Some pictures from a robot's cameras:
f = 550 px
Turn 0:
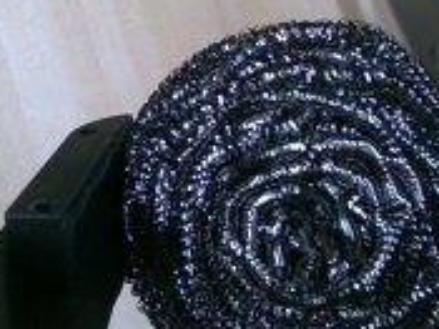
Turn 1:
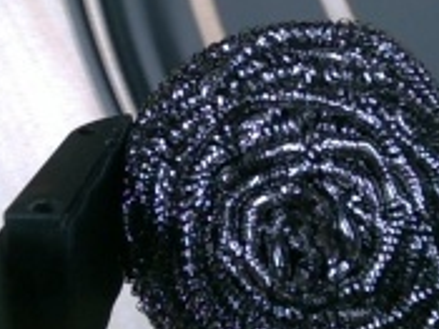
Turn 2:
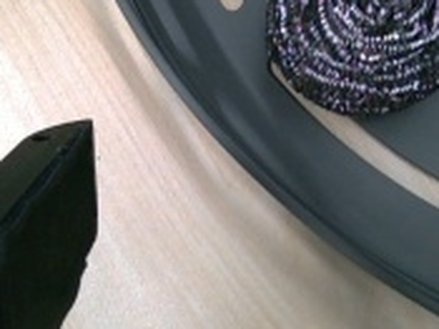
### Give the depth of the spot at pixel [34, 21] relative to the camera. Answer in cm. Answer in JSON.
{"value_cm": 19.1}

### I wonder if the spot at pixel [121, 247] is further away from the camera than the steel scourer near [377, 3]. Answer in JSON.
{"value": true}

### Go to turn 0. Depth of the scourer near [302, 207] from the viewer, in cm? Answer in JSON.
{"value_cm": 7.3}

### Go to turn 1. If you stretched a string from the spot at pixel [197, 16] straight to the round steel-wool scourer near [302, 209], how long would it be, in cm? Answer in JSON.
{"value_cm": 12.0}

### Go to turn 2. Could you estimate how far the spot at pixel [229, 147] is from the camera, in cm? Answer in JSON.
{"value_cm": 17.4}

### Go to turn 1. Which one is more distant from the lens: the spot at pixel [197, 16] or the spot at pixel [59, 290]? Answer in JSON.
{"value": "spot at pixel [197, 16]"}

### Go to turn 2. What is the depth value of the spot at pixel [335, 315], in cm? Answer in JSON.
{"value_cm": 17.7}

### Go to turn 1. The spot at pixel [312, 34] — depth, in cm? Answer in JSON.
{"value_cm": 7.3}

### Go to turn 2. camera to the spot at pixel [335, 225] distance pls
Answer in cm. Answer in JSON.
{"value_cm": 17.6}

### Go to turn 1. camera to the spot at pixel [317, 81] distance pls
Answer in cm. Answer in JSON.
{"value_cm": 7.0}

